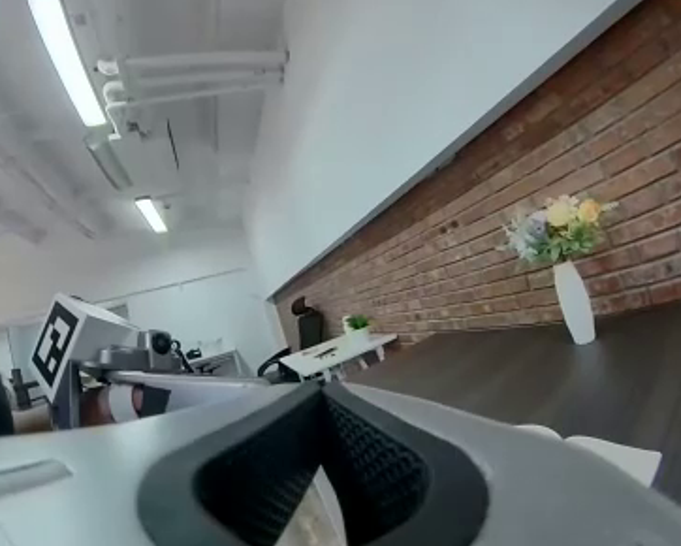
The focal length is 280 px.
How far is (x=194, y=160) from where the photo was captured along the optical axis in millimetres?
2896

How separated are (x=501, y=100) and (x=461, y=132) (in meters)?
0.160

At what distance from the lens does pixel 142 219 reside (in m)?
3.933

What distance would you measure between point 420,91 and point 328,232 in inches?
43.77

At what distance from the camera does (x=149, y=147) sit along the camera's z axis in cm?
198.0

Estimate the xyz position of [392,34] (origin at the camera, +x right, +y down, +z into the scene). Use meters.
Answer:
(0.205, -0.874, 0.851)

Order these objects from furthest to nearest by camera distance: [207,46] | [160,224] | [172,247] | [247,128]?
1. [172,247]
2. [160,224]
3. [247,128]
4. [207,46]

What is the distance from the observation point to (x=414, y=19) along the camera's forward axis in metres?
0.743

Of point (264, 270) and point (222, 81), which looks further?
point (264, 270)

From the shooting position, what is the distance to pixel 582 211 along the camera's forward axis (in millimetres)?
504

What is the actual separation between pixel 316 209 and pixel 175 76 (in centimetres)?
133.1

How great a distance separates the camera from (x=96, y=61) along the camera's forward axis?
1.145 meters

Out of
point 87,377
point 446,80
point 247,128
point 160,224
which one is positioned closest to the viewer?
point 87,377

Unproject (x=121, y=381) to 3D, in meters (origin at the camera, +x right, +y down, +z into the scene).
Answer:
(-0.124, 0.065, 0.135)

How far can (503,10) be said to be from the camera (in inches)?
19.96

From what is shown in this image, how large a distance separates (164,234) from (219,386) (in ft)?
16.929

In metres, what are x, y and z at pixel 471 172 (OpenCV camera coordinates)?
(0.471, -0.352, 0.939)

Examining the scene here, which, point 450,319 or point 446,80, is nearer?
point 446,80

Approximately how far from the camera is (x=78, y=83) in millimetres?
1154

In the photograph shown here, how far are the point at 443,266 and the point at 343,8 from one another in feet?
4.183

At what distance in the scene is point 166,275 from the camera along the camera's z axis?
4268 millimetres

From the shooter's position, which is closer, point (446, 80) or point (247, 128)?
point (446, 80)

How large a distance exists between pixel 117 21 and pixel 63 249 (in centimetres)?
410.1
